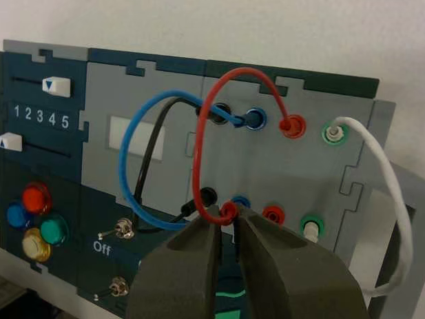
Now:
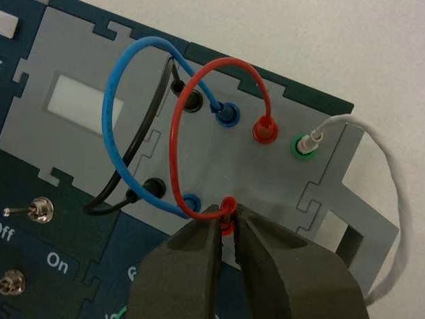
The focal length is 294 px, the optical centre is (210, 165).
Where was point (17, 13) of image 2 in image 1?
[68, 74]
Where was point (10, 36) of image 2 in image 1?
[68, 95]
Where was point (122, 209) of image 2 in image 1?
[186, 219]
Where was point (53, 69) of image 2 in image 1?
[105, 113]
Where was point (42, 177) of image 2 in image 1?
[119, 202]
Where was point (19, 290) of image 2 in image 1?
[125, 291]
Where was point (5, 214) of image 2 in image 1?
[99, 238]
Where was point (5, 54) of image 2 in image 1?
[68, 110]
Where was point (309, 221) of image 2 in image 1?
[354, 203]
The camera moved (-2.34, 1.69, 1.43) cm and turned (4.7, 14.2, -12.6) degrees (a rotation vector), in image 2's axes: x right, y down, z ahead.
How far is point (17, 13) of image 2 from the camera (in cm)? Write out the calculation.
In image 1: (68, 74)
Lens distortion: small
Corrected for the turn = (68, 74) rotated by (-4.7, -14.2, 12.6) degrees = (-4, 47)
Parallax in y = 47 - 13 = 34 px
Pixels from centre = 47 - 165 = -118 px
Depth = (focal length · move down - pixels from centre · move ahead) / parallax = (294 · 1.69 - (-118) · 1.43) / 34 = (496.86 - (-168.74)) / 34 = 665.6 / 34 = 19.6 cm
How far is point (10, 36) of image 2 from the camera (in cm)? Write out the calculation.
In image 1: (68, 95)
Lens distortion: small
Corrected for the turn = (68, 95) rotated by (-4.7, -14.2, 12.6) degrees = (-11, 69)
Parallax in y = 69 - 36 = 33 px
Pixels from centre = 69 - 165 = -96 px
Depth = (focal length · move down - pixels from centre · move ahead) / parallax = (294 · 1.69 - (-96) · 1.43) / 33 = (496.86 - (-137.28)) / 33 = 634.14 / 33 = 19.2 cm
